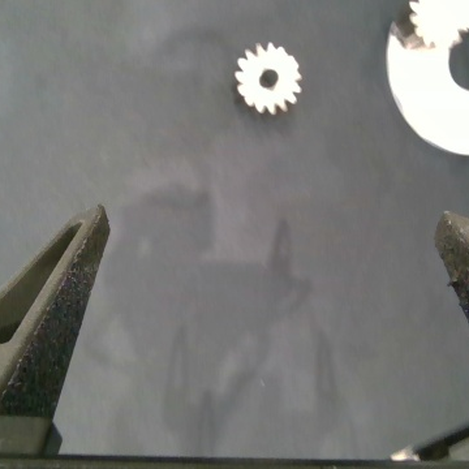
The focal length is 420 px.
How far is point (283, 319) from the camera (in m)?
0.320
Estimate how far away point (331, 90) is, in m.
0.307
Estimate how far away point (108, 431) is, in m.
0.307
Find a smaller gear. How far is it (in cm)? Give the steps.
Position in the image: (267, 76)
Opposite edges: (263, 49), (274, 113)
Apparent size = sqrt((274 - 263)^2 + (113 - 49)^2) = 65 px
True size ≈ 4.1 cm
Depth = focal length * true size / apparent size = 420 * 4.1 / 65 = 26.5 cm
